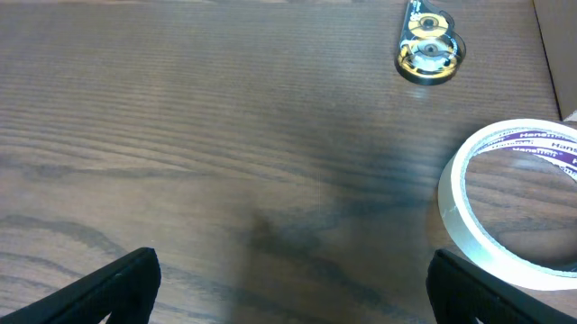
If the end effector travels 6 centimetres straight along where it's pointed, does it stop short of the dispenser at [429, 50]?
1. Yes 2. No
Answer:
1
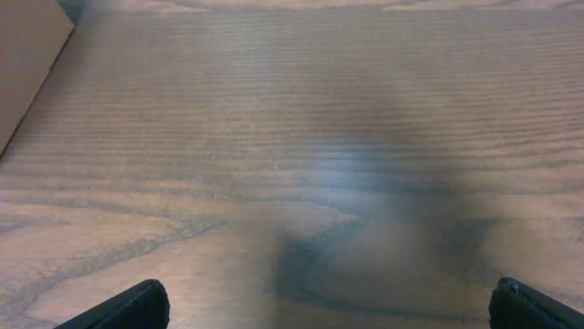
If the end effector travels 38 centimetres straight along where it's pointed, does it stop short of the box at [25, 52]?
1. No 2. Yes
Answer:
1
